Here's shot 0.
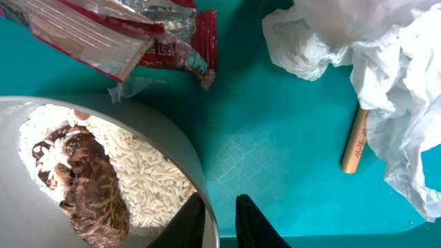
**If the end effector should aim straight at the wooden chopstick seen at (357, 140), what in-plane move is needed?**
Right 7.2 centimeters and up 1.4 centimeters

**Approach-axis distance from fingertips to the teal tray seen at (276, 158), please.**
3.5 centimeters

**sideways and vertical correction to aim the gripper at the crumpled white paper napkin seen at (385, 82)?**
Right 6.3 centimeters and up 5.0 centimeters

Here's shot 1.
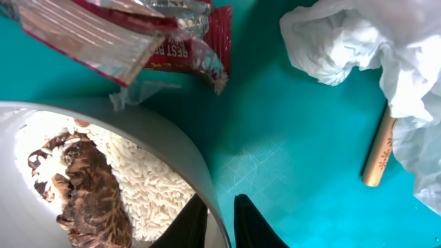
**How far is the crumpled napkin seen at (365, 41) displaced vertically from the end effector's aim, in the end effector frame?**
Up 6.5 centimeters

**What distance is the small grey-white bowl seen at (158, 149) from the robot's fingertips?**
3.9 centimeters

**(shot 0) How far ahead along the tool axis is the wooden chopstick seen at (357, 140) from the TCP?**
3.0 centimeters

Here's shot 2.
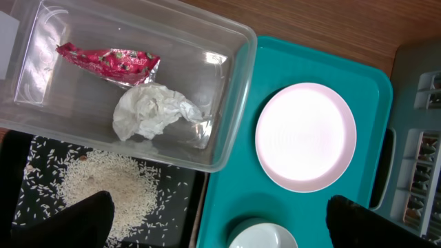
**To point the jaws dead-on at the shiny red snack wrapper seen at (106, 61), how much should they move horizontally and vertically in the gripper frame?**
Left 16.1 centimeters and up 1.4 centimeters

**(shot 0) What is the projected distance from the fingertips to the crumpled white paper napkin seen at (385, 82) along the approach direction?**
1.2 centimeters

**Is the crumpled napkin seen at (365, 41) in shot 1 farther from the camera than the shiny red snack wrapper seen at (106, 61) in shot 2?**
No

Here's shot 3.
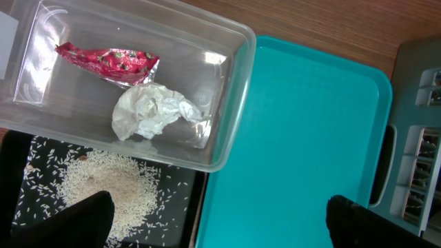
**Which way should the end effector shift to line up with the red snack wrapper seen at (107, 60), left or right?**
Left

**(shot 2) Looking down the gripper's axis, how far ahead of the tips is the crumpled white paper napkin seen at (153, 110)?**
23.2 centimeters

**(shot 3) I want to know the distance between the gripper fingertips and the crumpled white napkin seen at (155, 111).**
25.8 centimeters

